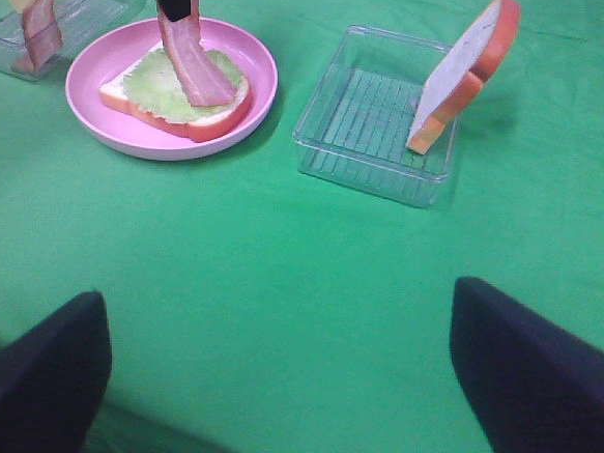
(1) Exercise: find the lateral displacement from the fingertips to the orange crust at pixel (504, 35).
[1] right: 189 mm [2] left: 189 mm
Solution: 1
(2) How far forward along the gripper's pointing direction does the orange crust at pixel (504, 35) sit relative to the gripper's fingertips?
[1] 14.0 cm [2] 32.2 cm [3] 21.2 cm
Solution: 2
